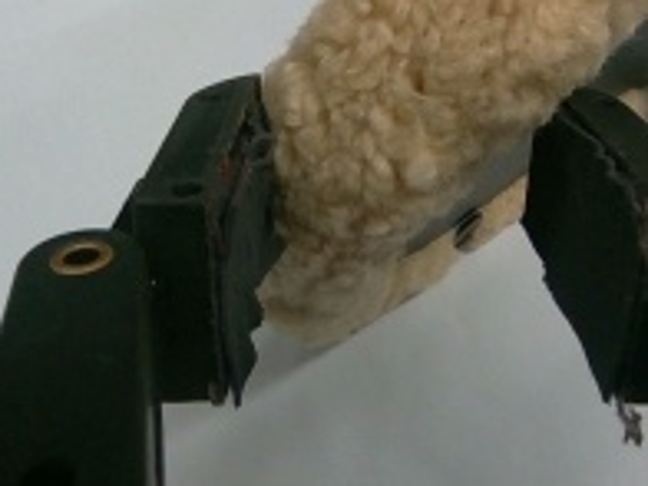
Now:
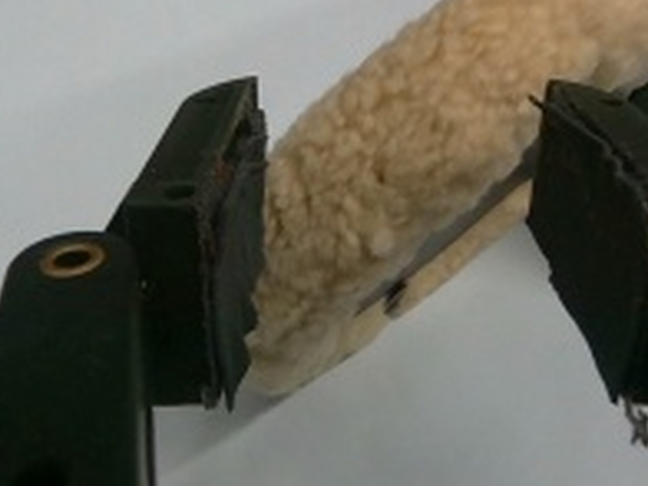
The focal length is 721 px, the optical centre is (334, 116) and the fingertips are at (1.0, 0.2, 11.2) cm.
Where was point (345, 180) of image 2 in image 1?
[372, 87]
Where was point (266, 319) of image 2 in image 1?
[282, 266]
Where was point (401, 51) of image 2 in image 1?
out of view
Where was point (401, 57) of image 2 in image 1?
out of view
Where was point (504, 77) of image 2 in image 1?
out of view
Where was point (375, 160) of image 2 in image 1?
[411, 59]
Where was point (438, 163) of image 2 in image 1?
[497, 60]
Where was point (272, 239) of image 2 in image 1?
[287, 169]
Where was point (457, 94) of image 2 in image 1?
out of view
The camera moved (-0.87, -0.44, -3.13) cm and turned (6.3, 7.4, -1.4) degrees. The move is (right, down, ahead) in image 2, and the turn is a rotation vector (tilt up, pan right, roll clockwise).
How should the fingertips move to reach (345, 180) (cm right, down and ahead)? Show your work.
Match in image 1: (372, 87)
Lens distortion: small
Without the rotation = (372, 87) rotated by (-6.3, -7.4, 1.4) degrees = (278, 166)
Parallax in x = 278 - 345 = -67 px
Pixels from centre = 278 - 334 = -56 px
Depth = (focal length · move right - pixels from centre · move ahead) / parallax = (721 · (-0.87) - (-56) · (-3.13)) / (-67) = (-627.27 - 175.28) / (-67) = -802.55 / (-67) = 12.0 cm
Right of the camera = (x - centre x) · depth / focal length = (345 - 334) · 12.0 / 721 = 0.2 cm
Down from the camera = (y - centre y) · depth / focal length = (180 - 116) · 12.0 / 721 = 1.1 cm
Offset = (right, down, depth) - fingertips = (0.2, 1.1, 12.0) - (1.0, 0.2, 11.2) = (-0.8, 0.9, 0.8) cm
Between the fingers? maybe
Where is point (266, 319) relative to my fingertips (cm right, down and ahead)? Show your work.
Match in image 1: (282, 266)
Lens distortion: small
Without the rotation = (282, 266) rotated by (-6.3, -7.4, 1.4) degrees = (179, 352)
Parallax in x = 179 - 266 = -87 px
Pixels from centre = 179 - 334 = -155 px
Depth = (focal length · move right - pixels from centre · move ahead) / parallax = (721 · (-0.87) - (-155) · (-3.13)) / (-87) = (-627.27 - 485.15) / (-87) = -1112.42 / (-87) = 12.8 cm
Right of the camera = (x - centre x) · depth / focal length = (266 - 334) · 12.8 / 721 = -1.2 cm
Down from the camera = (y - centre y) · depth / focal length = (319 - 116) · 12.8 / 721 = 3.6 cm
Offset = (right, down, depth) - fingertips = (-1.2, 3.6, 12.8) - (1.0, 0.2, 11.2) = (-2.2, 3.4, 1.6) cm
Between the fingers? no
